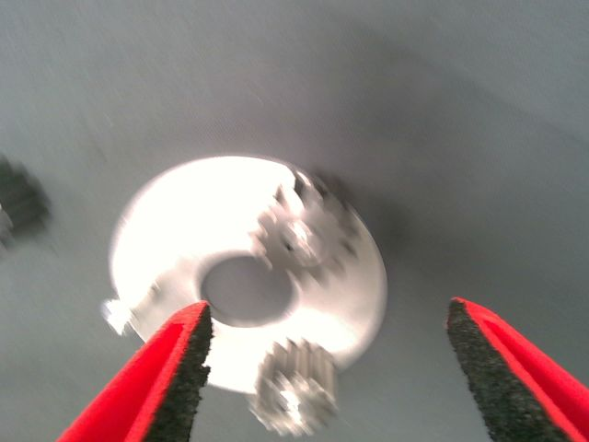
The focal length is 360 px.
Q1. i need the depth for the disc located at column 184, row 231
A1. The camera is 161 mm from the disc located at column 184, row 231.

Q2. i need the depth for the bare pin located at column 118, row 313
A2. The camera is 153 mm from the bare pin located at column 118, row 313.

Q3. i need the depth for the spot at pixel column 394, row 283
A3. The camera is 181 mm from the spot at pixel column 394, row 283.

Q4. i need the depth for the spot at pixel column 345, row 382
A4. The camera is 213 mm from the spot at pixel column 345, row 382.

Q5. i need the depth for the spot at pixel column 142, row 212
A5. The camera is 160 mm from the spot at pixel column 142, row 212.

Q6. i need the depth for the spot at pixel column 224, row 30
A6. The camera is 135 mm from the spot at pixel column 224, row 30.

